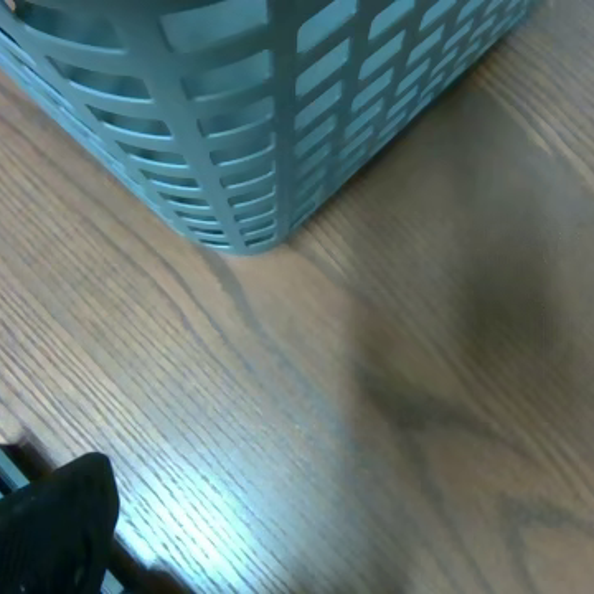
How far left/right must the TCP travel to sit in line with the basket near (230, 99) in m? left by 0.044
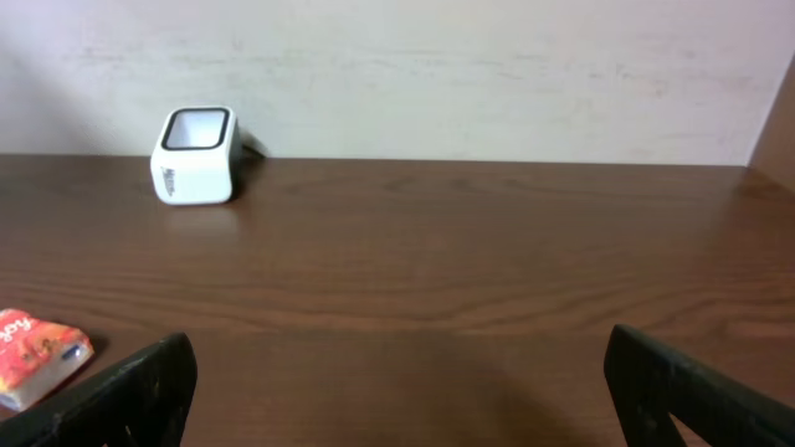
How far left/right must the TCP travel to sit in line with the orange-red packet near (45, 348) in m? left by 0.224
